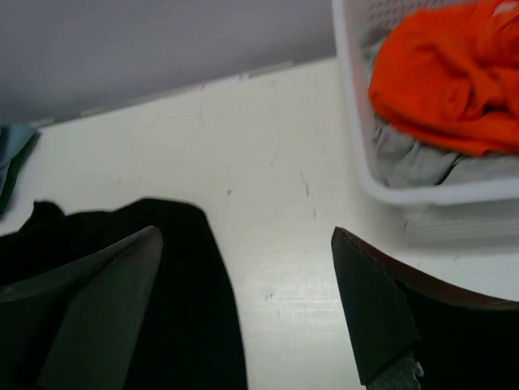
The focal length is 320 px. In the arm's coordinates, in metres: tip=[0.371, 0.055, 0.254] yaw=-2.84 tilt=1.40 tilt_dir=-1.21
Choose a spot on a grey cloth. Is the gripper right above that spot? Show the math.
Grey cloth: pixel (413, 158)
Where the gripper would land: (321, 313)
Gap right in the picture ≈ 0.121 m
Gap up in the picture ≈ 0.155 m
Picture right, in the arm's axes = (cos(yaw), sin(yaw)) = (cos(-2.84), sin(-2.84)) = (-0.955, -0.297)
Picture up, in the arm's axes = (-sin(yaw), cos(yaw)) = (0.297, -0.955)
Move = gap right × picture right + gap up × picture up = 0.121 × (-0.955, -0.297) + 0.155 × (0.297, -0.955) = (-0.070, -0.184) m
Target = tip + move = (0.371, 0.055) + (-0.070, -0.184) = (0.301, -0.129) m
Length of the move = √((-0.070)² + (-0.184)²) = 0.197 m
Lined up (within 0.02 m)? 0.197 ≥ 0.02, so no
